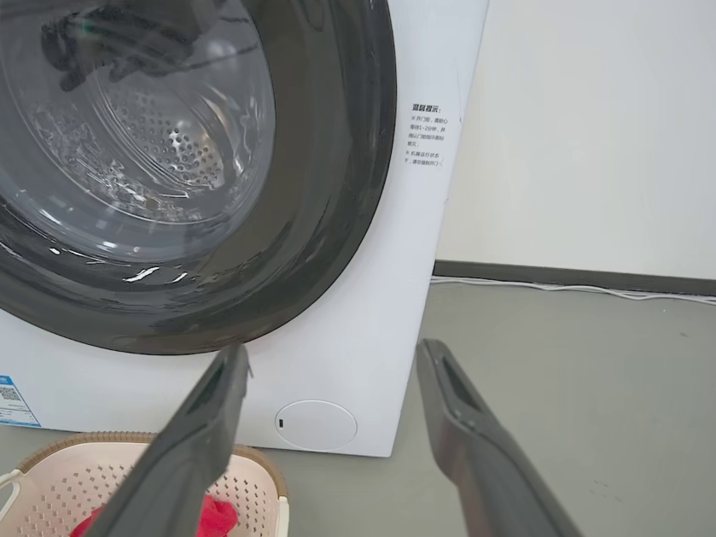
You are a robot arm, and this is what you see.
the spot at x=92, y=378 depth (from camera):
506 mm.
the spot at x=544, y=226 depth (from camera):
908 mm.
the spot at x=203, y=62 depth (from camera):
338 mm.
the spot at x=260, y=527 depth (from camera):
454 mm.
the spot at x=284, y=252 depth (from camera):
383 mm.
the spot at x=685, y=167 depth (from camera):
827 mm.
